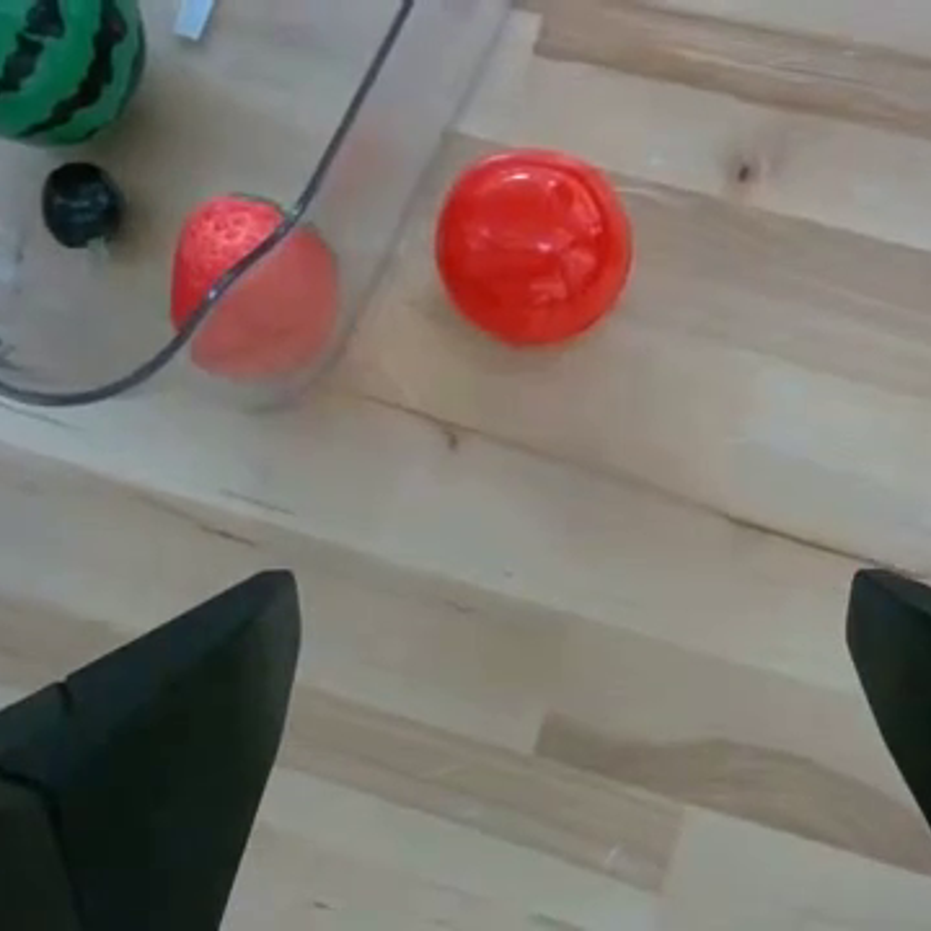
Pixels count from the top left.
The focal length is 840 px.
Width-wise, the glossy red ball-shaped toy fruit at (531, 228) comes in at 5.2 centimeters.
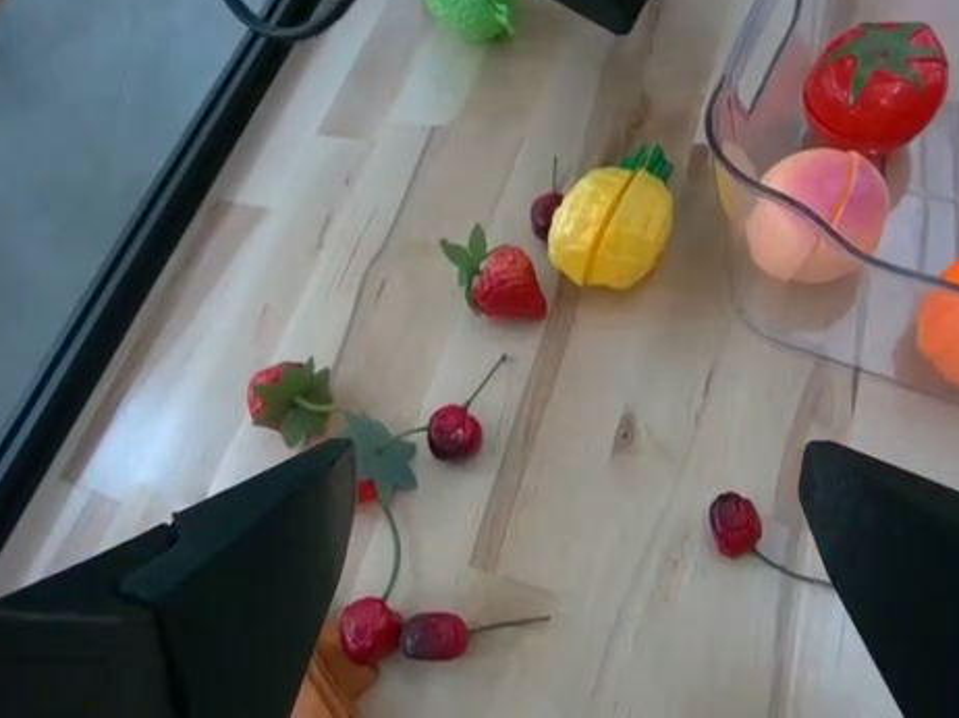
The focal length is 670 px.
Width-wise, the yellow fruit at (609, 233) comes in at 4.9 centimeters.
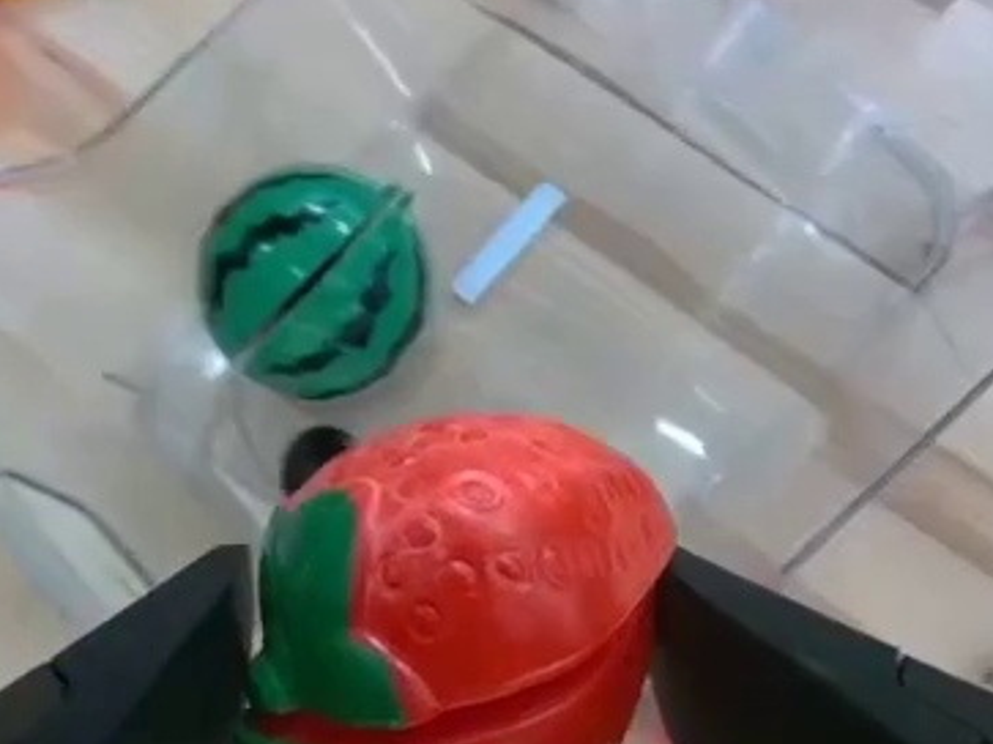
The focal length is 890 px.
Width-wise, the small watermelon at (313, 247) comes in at 5.7 centimeters.
